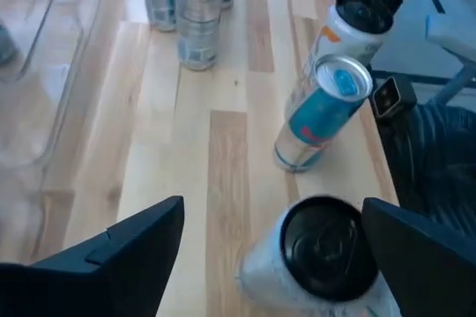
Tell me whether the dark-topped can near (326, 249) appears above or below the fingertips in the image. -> below
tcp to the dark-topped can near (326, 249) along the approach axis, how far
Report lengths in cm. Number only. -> 2.0
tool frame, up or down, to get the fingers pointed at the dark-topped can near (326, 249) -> down
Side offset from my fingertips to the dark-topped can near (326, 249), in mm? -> 28 to the right
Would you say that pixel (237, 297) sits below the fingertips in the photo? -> yes
